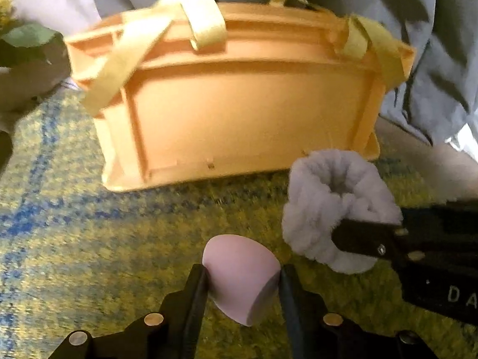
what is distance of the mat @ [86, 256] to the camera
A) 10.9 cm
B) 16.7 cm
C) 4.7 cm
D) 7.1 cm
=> B
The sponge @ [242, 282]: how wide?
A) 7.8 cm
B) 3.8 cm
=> B
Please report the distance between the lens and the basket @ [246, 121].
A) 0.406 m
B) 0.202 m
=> B
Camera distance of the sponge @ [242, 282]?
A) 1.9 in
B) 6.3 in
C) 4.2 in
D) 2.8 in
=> C
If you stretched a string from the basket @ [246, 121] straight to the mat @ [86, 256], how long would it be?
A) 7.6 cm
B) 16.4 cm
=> B
